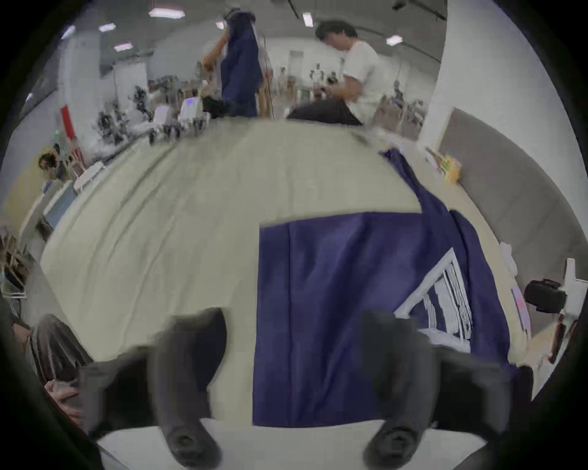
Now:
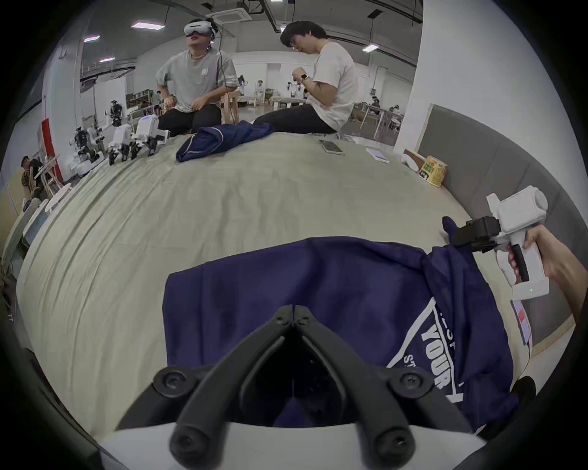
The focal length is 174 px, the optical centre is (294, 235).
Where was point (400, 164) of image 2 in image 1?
[421, 160]
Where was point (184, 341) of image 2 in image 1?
[275, 273]
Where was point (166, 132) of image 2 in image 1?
[208, 115]
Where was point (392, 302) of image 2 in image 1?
[415, 256]
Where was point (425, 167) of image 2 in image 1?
[443, 165]
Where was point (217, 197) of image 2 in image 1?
[280, 173]
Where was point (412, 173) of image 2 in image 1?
[432, 170]
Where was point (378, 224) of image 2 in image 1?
[404, 205]
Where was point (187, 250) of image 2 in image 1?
[265, 210]
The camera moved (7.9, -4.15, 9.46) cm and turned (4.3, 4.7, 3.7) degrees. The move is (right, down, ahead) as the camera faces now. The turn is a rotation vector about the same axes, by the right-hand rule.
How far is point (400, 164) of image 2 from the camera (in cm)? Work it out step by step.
Same point in image 1: (421, 160)
Lens distortion: too large to triangulate
Depth ≈ 67.8 cm
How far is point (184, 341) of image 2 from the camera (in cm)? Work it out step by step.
Same point in image 1: (275, 273)
Lens distortion: too large to triangulate
Depth ≈ 14.5 cm
